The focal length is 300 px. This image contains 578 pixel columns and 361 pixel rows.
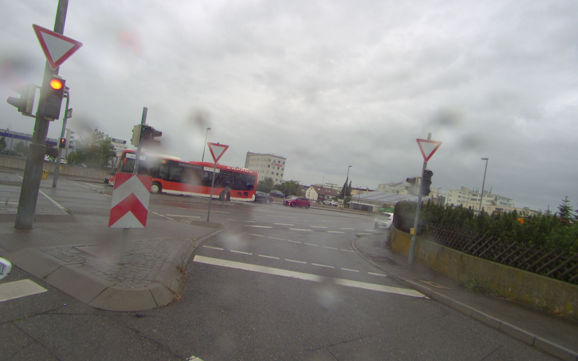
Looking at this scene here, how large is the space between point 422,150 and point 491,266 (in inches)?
161

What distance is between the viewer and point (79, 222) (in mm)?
8022

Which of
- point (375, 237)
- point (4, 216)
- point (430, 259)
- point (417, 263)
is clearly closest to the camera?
point (4, 216)

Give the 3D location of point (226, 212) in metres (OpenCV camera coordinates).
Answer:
(-3.87, 1.42, 18.03)

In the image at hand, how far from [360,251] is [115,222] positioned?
27.3ft

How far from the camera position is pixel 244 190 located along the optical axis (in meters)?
27.7

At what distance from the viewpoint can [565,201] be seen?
32.2 m

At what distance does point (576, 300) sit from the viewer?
5.53m

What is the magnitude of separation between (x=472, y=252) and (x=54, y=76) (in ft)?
33.9

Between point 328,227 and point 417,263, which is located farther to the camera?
point 328,227

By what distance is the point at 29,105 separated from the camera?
585 cm

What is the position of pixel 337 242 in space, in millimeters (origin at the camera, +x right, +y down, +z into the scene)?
(2147, 2332, 13427)

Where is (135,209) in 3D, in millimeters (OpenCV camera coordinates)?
(-2201, 284, 4220)

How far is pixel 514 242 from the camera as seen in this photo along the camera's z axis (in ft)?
22.6

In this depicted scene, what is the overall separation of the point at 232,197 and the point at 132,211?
2302cm

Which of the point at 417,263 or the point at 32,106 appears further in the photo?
the point at 417,263

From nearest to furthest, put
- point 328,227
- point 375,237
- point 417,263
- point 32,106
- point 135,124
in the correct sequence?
point 32,106
point 135,124
point 417,263
point 375,237
point 328,227

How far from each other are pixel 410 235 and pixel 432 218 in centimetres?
133

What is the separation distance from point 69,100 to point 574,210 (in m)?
43.6

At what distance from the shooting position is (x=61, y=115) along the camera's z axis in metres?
6.31

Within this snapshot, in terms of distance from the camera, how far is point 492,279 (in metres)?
7.02

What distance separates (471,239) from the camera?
25.7ft

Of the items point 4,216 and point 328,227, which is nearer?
point 4,216
